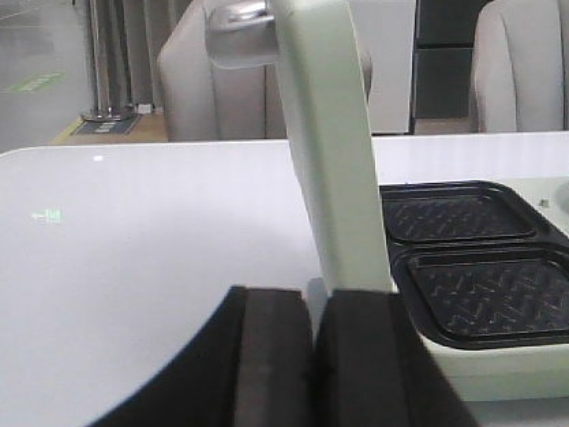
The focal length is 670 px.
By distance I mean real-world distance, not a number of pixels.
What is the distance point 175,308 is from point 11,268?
168mm

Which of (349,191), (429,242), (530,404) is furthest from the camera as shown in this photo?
(429,242)

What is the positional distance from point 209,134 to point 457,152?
83.1cm

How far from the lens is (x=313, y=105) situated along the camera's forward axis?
30.3 cm

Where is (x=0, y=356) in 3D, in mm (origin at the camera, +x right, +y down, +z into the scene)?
(-192, 97, 472)

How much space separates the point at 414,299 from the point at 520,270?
85 millimetres

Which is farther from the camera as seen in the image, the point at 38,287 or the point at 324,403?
the point at 38,287

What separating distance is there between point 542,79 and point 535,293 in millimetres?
1056

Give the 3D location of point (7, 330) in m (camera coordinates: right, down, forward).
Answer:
(-0.199, 0.084, 0.501)

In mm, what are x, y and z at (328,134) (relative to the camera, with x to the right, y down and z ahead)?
(20, -37, 307)

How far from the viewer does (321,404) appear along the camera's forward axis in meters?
0.09

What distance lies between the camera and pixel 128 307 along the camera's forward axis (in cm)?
52.7

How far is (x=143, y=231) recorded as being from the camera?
660 mm

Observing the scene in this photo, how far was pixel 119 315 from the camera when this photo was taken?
1.688 ft

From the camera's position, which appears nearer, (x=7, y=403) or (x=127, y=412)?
(x=127, y=412)

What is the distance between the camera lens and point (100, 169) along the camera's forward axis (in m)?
0.83

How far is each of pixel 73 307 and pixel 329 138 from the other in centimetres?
30.7

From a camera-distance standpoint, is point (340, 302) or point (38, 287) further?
point (38, 287)

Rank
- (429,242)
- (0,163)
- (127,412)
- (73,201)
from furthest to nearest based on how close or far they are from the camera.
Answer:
(0,163) > (73,201) > (429,242) > (127,412)

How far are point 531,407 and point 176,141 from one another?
123.5 centimetres

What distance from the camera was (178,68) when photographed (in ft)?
4.90

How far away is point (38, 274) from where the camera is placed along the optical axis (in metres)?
0.58

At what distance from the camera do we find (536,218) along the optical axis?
0.51 meters
